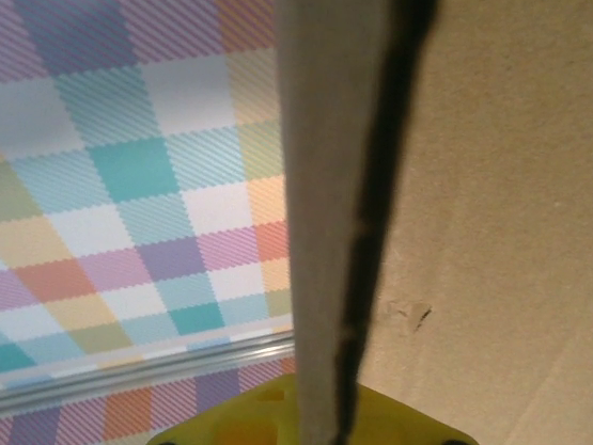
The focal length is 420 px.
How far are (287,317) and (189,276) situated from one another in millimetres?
240

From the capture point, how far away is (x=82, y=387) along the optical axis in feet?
2.69

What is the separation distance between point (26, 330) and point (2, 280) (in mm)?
137

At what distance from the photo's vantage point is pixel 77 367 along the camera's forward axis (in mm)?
811

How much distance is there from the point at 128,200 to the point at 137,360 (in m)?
0.42

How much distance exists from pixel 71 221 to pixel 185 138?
0.661 feet

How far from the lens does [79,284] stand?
0.65m

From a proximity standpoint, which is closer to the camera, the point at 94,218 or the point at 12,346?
the point at 94,218

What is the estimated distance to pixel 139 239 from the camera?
0.61 meters

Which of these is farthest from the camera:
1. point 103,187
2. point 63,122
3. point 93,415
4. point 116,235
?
point 93,415

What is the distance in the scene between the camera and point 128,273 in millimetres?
654

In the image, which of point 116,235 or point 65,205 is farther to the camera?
point 116,235

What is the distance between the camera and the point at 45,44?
15.96 inches

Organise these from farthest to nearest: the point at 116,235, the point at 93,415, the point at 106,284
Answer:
the point at 93,415 > the point at 106,284 > the point at 116,235

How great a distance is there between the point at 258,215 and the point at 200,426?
0.56 metres

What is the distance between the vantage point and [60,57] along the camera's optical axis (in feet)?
1.37

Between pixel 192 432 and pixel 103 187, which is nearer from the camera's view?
pixel 192 432

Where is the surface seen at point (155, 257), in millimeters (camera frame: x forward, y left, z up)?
(641, 215, -54)

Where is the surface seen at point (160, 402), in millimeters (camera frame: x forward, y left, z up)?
(809, 265, -354)

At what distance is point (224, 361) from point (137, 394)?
0.597 ft

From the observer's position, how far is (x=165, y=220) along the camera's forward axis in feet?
1.94

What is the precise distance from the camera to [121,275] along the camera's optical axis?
0.65m

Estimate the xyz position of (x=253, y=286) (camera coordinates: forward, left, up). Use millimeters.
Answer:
(741, 75, -114)
